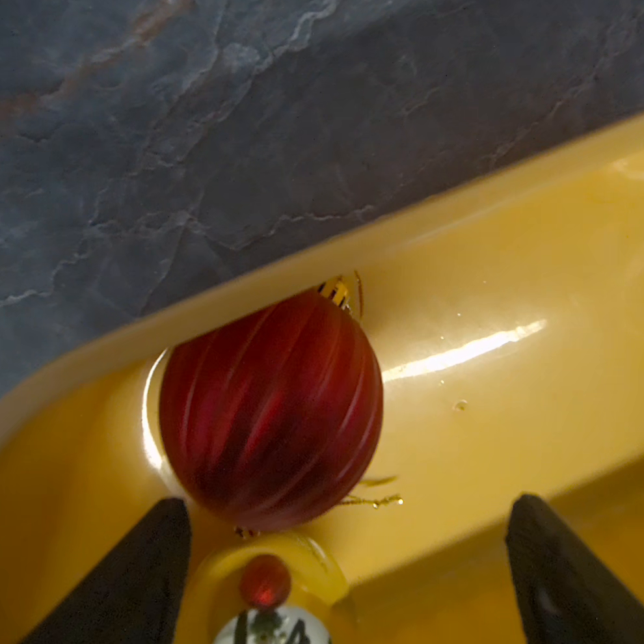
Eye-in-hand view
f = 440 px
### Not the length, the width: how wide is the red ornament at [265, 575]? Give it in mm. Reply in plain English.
The breadth of the red ornament at [265, 575] is about 14 millimeters.

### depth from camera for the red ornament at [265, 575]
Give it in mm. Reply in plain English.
From the look of it, the red ornament at [265, 575] is 128 millimeters from the camera.

